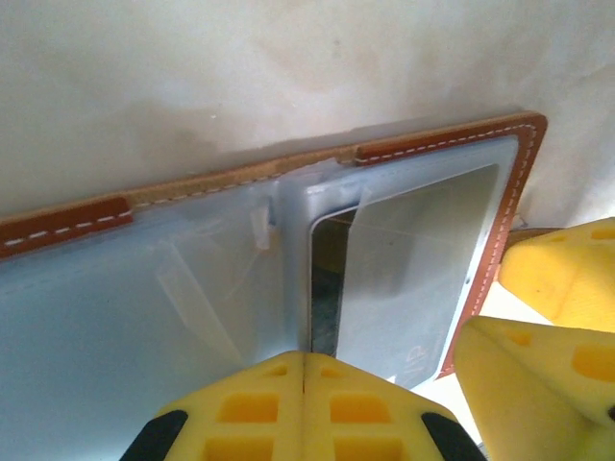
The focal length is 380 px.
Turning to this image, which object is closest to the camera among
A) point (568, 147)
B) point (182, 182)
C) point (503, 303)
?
point (182, 182)

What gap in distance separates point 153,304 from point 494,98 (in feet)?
0.292

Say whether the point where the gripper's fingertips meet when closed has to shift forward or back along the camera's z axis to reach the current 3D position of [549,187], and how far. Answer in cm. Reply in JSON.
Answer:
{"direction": "forward", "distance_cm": 2.9}

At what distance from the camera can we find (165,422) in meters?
0.061

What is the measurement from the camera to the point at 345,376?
7.8 centimetres

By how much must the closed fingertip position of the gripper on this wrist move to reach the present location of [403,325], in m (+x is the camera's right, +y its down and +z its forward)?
(0.029, -0.007, 0.018)

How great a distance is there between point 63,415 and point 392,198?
3.19 inches

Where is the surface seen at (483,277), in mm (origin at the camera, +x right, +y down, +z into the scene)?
(60, 14, 124)

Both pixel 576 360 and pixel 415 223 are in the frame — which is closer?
pixel 576 360

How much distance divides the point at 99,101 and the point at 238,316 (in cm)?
5.0

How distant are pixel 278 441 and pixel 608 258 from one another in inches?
4.06

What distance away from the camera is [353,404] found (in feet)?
0.235

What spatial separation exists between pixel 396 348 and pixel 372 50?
8.6 centimetres

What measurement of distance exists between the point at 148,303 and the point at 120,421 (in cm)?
3.3

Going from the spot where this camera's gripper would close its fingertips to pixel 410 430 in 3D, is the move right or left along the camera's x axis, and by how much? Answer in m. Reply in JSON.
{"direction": "right", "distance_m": 0.016}

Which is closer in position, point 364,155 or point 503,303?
point 364,155

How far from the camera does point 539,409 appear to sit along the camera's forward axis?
0.063 meters

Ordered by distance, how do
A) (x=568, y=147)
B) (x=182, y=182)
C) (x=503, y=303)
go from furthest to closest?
(x=503, y=303)
(x=568, y=147)
(x=182, y=182)

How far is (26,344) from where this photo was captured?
6.3cm

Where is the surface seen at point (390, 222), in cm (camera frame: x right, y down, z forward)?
(2.0, -0.3, 8.7)

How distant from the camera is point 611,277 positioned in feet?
0.336

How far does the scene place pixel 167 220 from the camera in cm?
6.5

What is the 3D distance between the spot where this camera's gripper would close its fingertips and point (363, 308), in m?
0.022

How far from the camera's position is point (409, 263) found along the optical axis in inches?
3.85

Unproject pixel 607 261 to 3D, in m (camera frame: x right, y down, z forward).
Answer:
(0.085, 0.008, 0.103)

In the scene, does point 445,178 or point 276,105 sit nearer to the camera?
point 276,105

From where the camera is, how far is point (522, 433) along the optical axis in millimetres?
68
